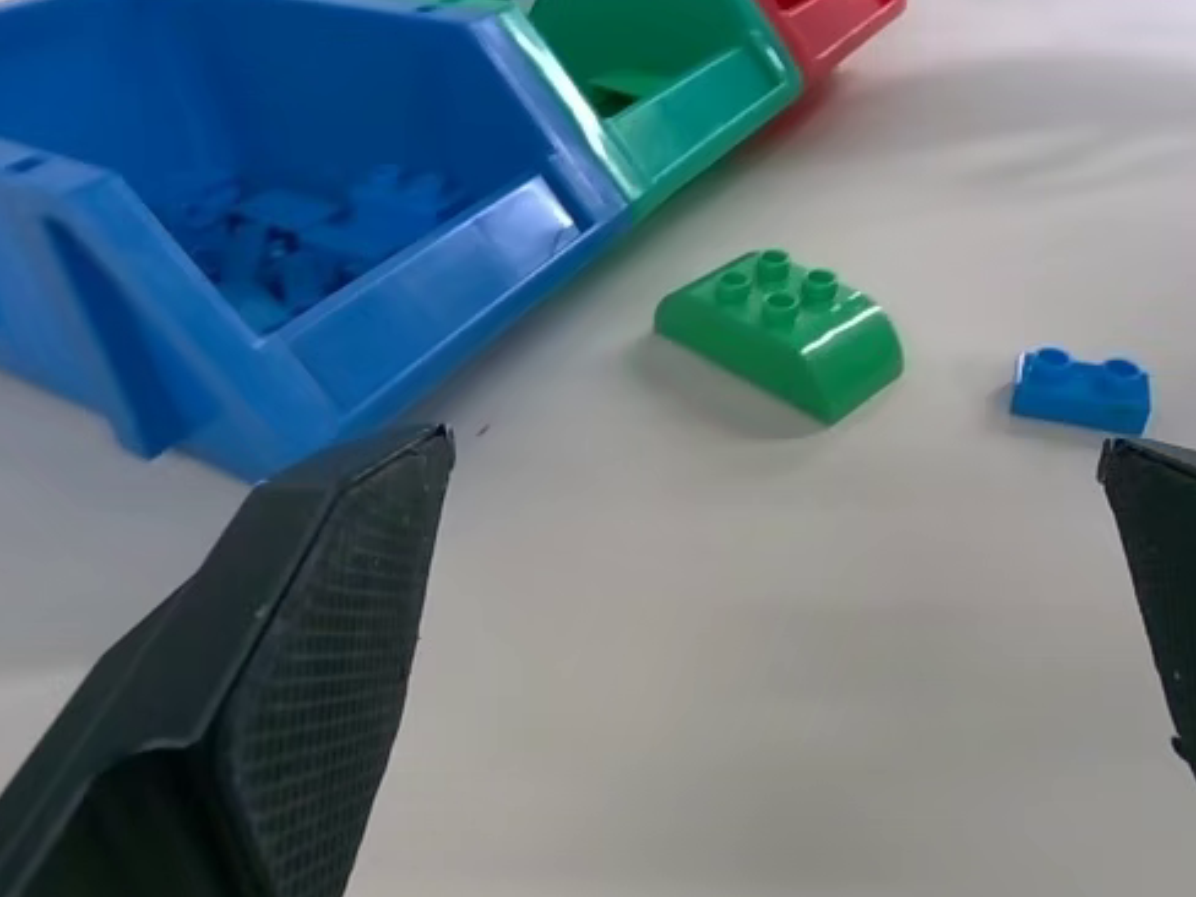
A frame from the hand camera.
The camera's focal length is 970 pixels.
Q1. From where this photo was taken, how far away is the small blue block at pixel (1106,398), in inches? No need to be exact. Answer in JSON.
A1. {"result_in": 9}

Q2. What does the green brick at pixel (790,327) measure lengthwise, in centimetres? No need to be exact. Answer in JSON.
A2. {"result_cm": 6}

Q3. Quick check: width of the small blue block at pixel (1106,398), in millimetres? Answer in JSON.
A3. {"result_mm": 16}

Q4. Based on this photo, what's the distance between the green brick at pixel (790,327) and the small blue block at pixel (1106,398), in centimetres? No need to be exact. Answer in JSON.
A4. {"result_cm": 8}

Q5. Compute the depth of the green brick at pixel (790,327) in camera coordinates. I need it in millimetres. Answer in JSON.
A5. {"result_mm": 243}

